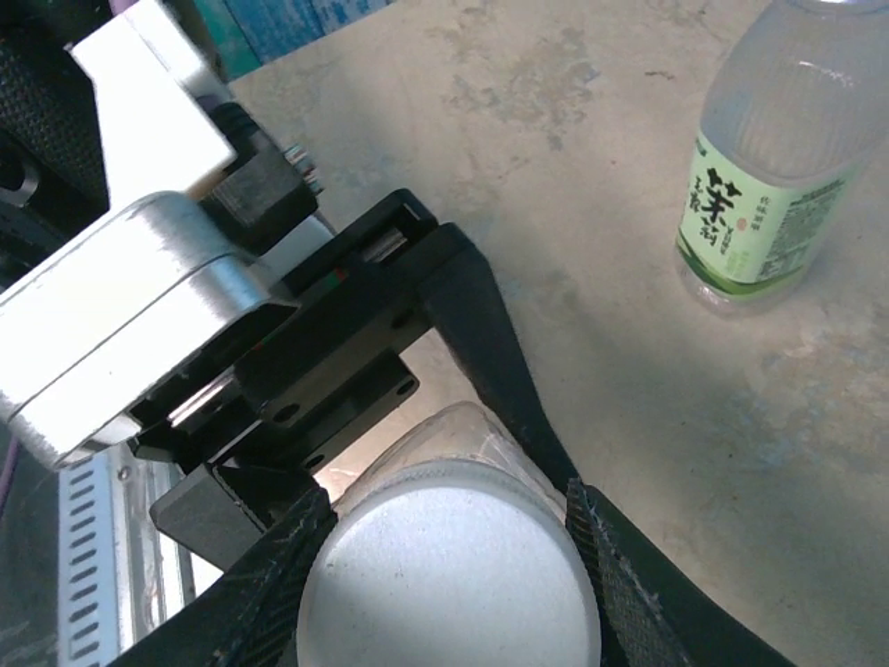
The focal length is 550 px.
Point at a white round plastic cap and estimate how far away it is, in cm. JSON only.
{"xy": [449, 570], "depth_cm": 7.2}
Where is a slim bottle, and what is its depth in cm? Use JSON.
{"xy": [795, 118], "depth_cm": 19.7}
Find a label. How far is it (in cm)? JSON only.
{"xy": [748, 232], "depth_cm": 24.5}
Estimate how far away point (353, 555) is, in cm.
7.4
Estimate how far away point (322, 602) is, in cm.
7.3
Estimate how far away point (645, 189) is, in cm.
37.3
